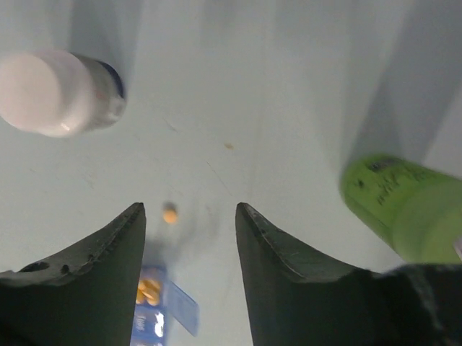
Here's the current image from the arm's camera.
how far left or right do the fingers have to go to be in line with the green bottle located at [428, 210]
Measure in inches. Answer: 4.2in right.
